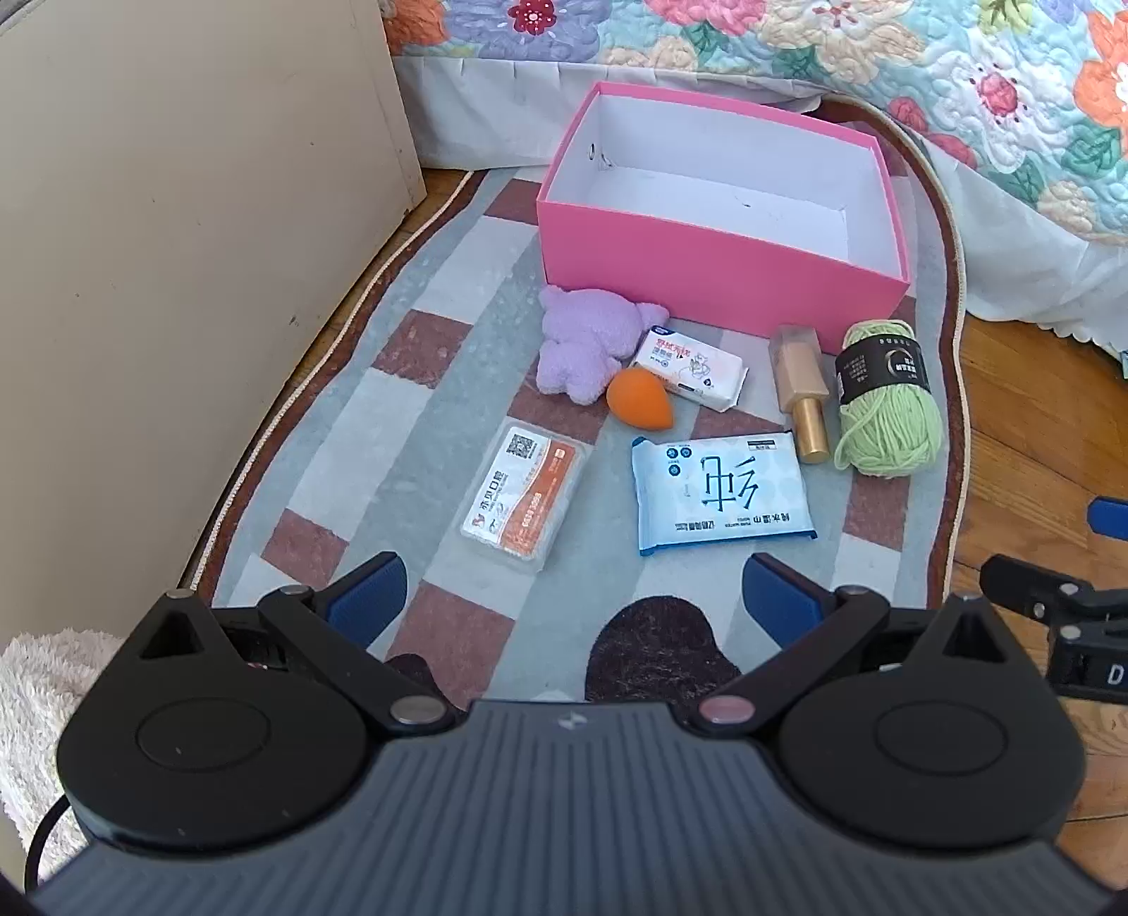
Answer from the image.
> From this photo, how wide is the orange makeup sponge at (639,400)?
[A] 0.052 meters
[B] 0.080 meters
[A] 0.052 meters
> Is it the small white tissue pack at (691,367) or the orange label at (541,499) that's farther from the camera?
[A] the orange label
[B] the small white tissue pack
[B] the small white tissue pack
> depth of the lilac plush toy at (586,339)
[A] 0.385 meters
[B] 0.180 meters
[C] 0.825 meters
[A] 0.385 meters
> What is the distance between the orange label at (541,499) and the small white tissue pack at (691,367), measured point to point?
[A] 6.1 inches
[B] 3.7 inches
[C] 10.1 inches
[A] 6.1 inches
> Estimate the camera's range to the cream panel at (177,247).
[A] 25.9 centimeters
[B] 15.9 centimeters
[A] 25.9 centimeters
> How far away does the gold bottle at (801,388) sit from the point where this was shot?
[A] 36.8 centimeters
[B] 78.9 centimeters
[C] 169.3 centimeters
[A] 36.8 centimeters
